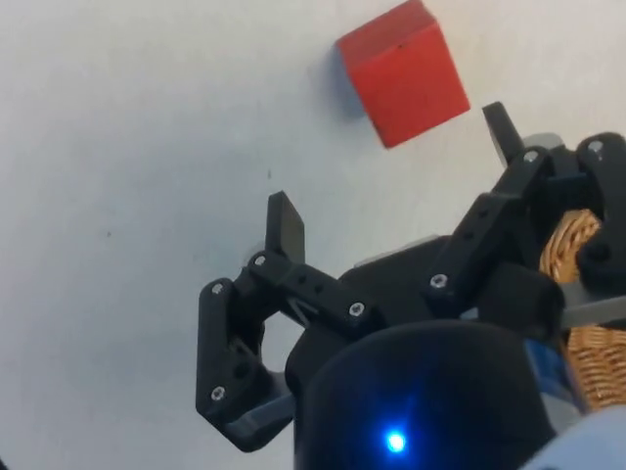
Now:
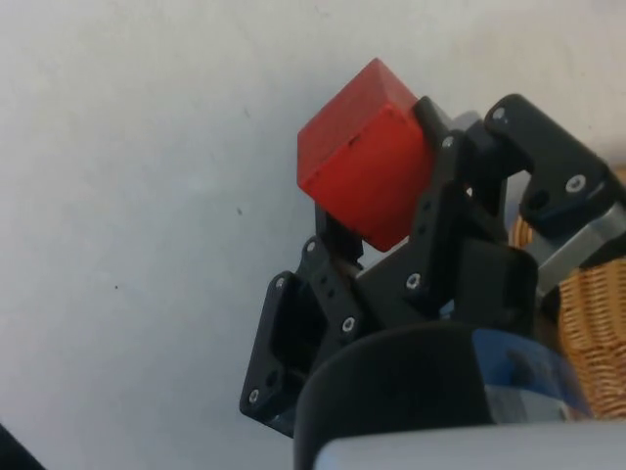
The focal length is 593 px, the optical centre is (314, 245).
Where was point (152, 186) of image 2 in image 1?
[183, 132]
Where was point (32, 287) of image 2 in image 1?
[10, 219]
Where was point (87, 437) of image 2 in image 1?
[30, 385]
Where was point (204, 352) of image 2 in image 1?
[189, 312]
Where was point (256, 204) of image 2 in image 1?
[290, 170]
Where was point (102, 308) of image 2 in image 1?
[87, 253]
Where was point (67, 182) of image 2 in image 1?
[85, 110]
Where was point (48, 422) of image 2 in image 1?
out of view
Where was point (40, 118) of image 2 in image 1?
[74, 34]
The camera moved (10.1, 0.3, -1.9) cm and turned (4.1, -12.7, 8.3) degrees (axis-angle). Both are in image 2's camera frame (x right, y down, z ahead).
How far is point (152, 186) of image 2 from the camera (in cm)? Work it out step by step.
In image 1: (183, 132)
Lens distortion: small
Corrected for the turn = (183, 132) rotated by (-4.1, 12.7, -8.3) degrees = (305, 188)
Disparity in x = 305 - 152 = 153 px
Pixels from centre = 305 - 314 = -9 px
Depth = (focal length × move right - pixels from centre × move ahead) / disparity = (593 × 10.1 - (-9) × (-1.9)) / 153 = (5989.3 - 17.1) / 153 = 5972.2 / 153 = 39.0 cm
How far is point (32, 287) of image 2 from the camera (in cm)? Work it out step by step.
In image 1: (10, 219)
Lens distortion: small
Corrected for the turn = (10, 219) rotated by (-4.1, 12.7, -8.3) degrees = (163, 293)
Disparity in x = 163 - 32 = 131 px
Pixels from centre = 163 - 314 = -151 px
Depth = (focal length × move right - pixels from centre × move ahead) / disparity = (593 × 10.1 - (-151) × (-1.9)) / 131 = (5989.3 - 286.9) / 131 = 5702.4 / 131 = 43.5 cm
